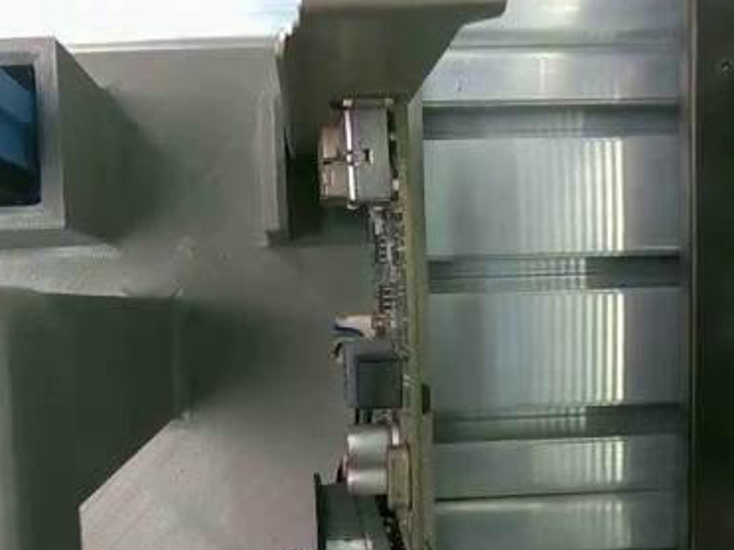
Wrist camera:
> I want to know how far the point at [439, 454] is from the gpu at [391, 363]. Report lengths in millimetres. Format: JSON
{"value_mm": 85}
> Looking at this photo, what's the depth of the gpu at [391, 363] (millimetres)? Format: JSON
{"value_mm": 127}
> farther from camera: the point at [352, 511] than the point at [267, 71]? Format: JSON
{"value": false}
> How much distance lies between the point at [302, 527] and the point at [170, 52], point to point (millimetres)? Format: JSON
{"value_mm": 125}
